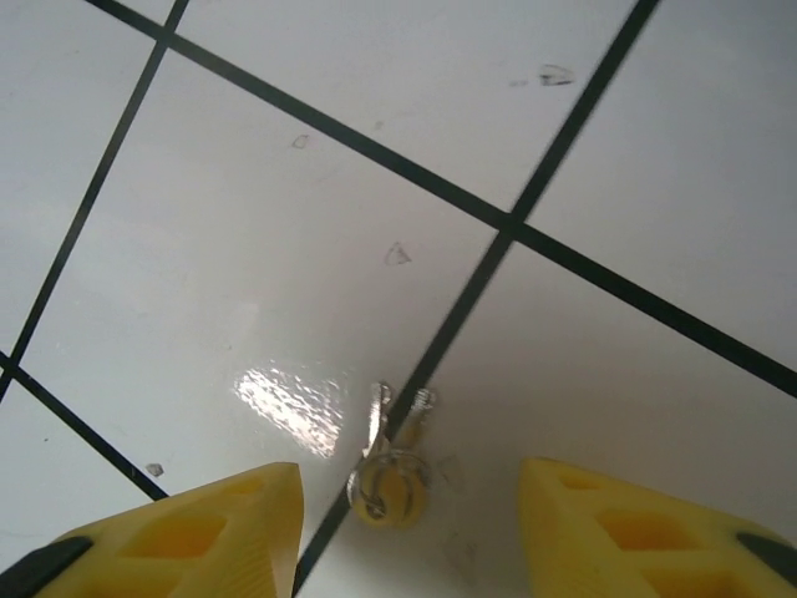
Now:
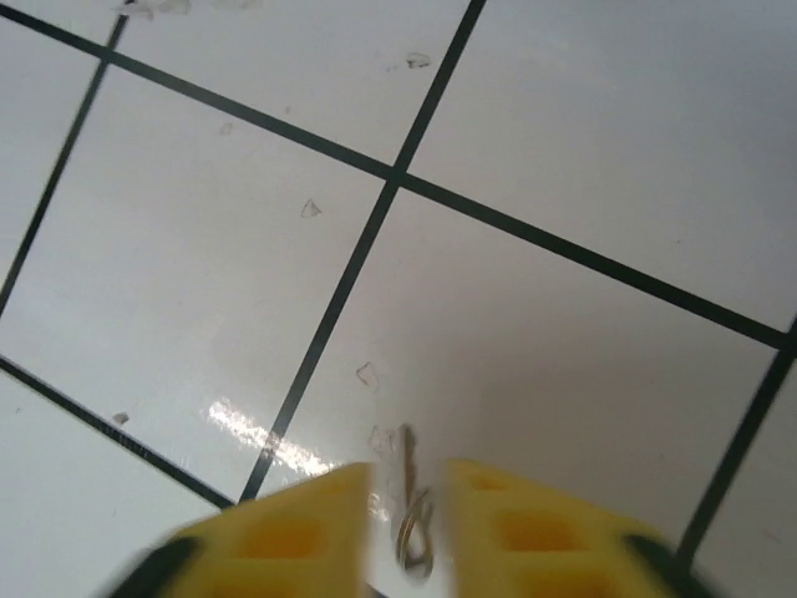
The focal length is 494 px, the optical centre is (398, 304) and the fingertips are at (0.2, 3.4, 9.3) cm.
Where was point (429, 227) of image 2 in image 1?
[547, 296]
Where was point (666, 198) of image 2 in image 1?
out of view
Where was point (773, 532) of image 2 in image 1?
out of view
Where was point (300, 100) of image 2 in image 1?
[397, 114]
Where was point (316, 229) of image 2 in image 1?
[401, 280]
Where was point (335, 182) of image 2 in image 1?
[432, 225]
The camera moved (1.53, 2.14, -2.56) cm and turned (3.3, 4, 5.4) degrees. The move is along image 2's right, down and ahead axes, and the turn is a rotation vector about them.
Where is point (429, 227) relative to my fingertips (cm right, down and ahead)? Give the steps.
Same point in image 1: (547, 296)
Lens distortion: small
Corrected for the turn = (547, 296) rotated by (-3.3, -4, -5.4) degrees = (510, 312)
Parallax in y = 312 − 227 = 85 px
Pixels from centre = 312 − 304 = 8 px
Depth = (focal length × move down − pixels from centre × move ahead) / parallax = (494 × 2.14 − 8 × (-2.56)) / 85 = (1057.16 − (-20.48)) / 85 = 1077.64 / 85 = 12.7 cm
Right of the camera = (x − centre x) × depth / focal length = (429 − 398) × 12.7 / 494 = 0.8 cm
Down from the camera = (y − centre y) × depth / focal length = (227 − 304) × 12.7 / 494 = -2.0 cm
Offset = (right, down, depth) − fingertips = (0.8, -2.0, 12.7) − (0.2, 3.4, 9.3) = (0.6, -5.4, 3.4) cm
Is that point where the fingertips would close? no
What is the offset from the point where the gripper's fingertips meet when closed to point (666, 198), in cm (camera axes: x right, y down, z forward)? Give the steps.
Same point in image 1: out of view, so can't triangulate
Depth ≈ 11.5 cm
Right of the camera = (x − centre x) × depth / focal length = (666 − 398) × 11.5 / 494 = 6.2 cm
Down from the camera = (y − centre y) × depth / focal length = (198 − 304) × 11.5 / 494 = -2.5 cm
Offset = (right, down, depth) − fingertips = (6.2, -2.5, 11.5) − (0.2, 3.4, 9.3) = (6.0, -5.9, 2.2) cm
Is that point where the fingertips would close? no
